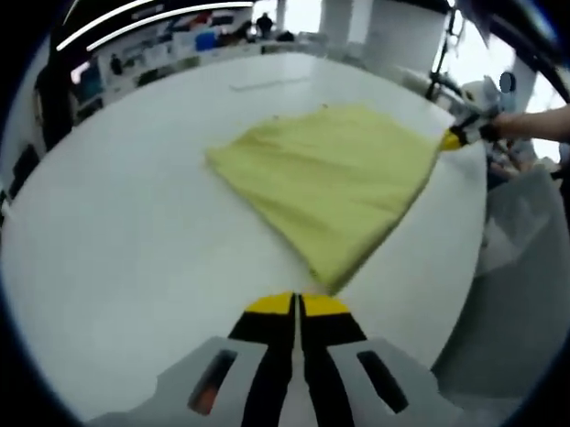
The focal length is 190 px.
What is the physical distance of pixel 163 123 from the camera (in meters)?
0.30

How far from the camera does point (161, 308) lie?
0.392ft

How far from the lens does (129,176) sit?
208 millimetres

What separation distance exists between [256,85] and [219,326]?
511 millimetres

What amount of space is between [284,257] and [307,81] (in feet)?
1.74

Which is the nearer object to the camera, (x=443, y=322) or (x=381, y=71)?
(x=443, y=322)

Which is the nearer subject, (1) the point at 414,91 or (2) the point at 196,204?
(2) the point at 196,204

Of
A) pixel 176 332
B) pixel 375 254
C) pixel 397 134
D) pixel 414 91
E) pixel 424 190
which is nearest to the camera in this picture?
pixel 176 332

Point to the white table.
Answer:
(124, 225)

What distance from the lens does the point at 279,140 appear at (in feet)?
0.79

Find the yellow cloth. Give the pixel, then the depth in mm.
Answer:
(335, 184), 200 mm

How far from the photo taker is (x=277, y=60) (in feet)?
2.29

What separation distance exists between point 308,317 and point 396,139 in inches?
12.72

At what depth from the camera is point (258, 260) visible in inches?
6.02

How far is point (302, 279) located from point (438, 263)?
145 mm

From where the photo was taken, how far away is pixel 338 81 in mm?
508

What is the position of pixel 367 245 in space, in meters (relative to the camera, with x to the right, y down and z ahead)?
(0.071, 0.028, 0.158)

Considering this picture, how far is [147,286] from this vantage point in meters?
0.13

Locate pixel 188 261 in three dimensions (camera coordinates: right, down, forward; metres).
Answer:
(-0.082, 0.040, 0.147)
